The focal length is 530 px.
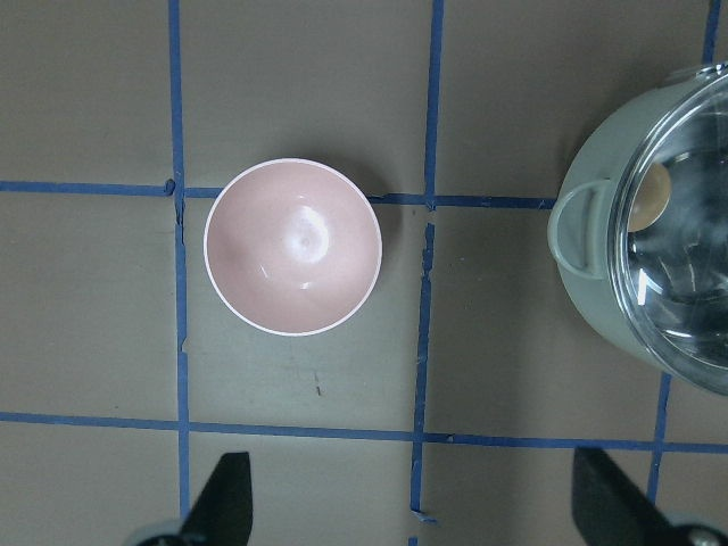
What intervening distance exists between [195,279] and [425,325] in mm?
230

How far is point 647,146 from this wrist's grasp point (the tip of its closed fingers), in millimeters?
306

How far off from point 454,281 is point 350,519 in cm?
27.2

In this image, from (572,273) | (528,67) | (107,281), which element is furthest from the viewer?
(107,281)

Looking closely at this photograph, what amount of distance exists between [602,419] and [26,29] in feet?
2.171

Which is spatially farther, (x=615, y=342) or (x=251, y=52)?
(x=251, y=52)

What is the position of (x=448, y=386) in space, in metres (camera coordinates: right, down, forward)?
(0.079, 0.113, 0.522)

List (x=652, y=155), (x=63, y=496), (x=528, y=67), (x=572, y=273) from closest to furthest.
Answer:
(x=652, y=155) < (x=572, y=273) < (x=528, y=67) < (x=63, y=496)

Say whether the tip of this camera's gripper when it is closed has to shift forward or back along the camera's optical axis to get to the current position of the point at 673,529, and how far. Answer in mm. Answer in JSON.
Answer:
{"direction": "back", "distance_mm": 52}

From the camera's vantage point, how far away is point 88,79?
486mm

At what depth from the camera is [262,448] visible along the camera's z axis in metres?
0.539

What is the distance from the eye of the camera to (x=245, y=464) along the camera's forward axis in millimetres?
141

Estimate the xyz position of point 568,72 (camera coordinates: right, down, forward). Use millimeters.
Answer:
(179, -180, 473)

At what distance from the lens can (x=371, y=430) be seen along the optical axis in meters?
0.532

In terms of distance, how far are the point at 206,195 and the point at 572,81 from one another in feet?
1.160

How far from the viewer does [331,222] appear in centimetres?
49.4

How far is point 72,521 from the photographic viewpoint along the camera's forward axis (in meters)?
0.558

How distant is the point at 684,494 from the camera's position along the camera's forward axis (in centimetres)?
53.3

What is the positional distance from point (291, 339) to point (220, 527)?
40.6 centimetres

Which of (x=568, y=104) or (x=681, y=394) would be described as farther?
(x=681, y=394)

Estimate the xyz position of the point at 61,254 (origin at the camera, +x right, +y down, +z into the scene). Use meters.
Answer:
(-0.300, -0.017, 0.513)

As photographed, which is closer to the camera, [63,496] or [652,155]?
[652,155]

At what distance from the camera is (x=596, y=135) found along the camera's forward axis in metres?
0.440

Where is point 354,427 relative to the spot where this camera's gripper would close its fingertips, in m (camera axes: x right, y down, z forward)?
(-0.027, 0.098, 0.371)

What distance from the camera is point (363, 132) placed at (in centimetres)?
48.7

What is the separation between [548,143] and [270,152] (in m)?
0.258

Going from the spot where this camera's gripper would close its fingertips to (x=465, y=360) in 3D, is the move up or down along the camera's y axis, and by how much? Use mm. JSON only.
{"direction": "down", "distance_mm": 28}
